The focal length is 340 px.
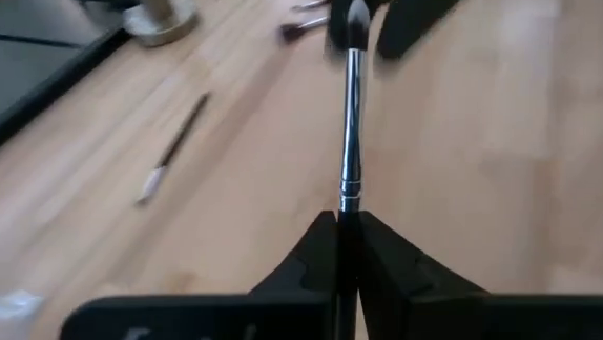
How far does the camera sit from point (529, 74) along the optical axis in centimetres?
28.4

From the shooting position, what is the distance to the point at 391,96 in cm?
30.2

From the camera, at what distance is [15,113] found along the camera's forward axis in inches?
15.69

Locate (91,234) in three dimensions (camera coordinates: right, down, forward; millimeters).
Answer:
(-165, 51, 274)

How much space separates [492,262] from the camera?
19.5cm

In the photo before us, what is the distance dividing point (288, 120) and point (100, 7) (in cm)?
342.5

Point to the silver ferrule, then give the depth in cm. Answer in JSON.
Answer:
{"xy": [348, 201], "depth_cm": 10.0}

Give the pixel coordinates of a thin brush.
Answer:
(349, 104)

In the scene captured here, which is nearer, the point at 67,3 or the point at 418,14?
the point at 418,14

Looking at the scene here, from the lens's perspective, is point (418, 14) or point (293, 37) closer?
point (418, 14)

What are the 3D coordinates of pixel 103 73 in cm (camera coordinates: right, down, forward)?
(-25.3, -12.4, 44.4)

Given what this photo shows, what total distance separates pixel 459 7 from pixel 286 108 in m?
0.23

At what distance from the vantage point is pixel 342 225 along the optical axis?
0.10 metres

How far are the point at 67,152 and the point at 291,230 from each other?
0.859 feet

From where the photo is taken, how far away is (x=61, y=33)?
2772 millimetres

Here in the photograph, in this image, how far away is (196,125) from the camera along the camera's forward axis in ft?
1.10

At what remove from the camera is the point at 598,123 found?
0.24 metres

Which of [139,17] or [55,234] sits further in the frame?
[139,17]

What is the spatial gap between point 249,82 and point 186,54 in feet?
0.41
